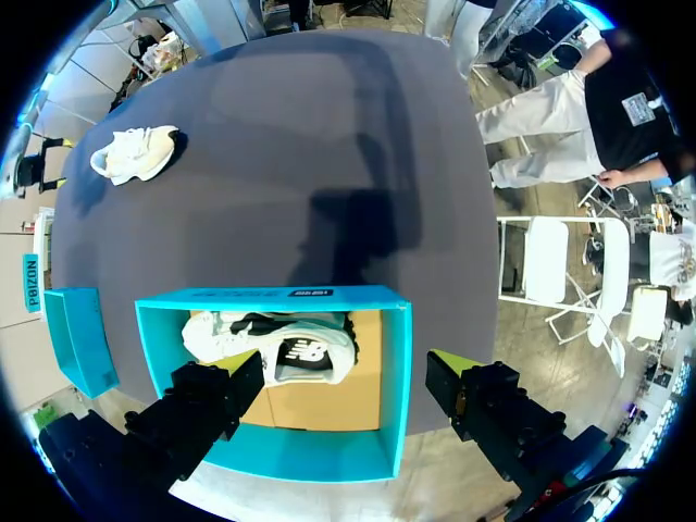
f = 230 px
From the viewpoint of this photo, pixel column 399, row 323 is 25 centimetres away.
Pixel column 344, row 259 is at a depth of 37 centimetres.
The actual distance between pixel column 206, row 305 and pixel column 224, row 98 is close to 44 centimetres.
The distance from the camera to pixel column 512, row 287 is 116 centimetres.
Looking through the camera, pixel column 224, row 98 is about 35 centimetres away.
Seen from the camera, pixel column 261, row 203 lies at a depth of 36 centimetres.
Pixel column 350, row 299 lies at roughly 25 centimetres from the camera.
